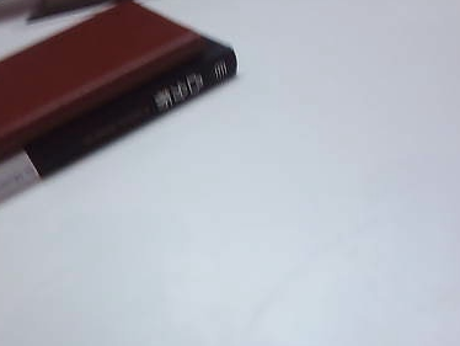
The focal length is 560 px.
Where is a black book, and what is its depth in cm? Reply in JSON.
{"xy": [53, 150], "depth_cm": 44.0}
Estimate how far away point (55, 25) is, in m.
0.701
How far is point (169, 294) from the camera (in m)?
0.319
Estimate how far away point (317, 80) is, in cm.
44.6
